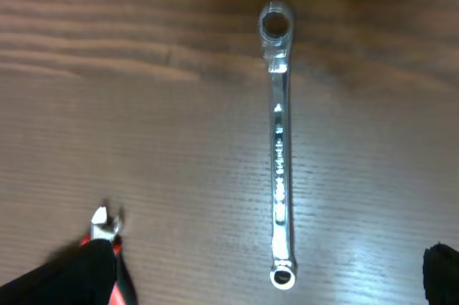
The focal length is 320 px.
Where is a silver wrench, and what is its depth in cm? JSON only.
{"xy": [275, 13], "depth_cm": 16.3}
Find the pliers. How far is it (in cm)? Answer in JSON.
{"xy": [106, 225], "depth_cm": 21.2}
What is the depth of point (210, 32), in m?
0.171
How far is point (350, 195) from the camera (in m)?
0.186
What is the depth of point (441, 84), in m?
0.163
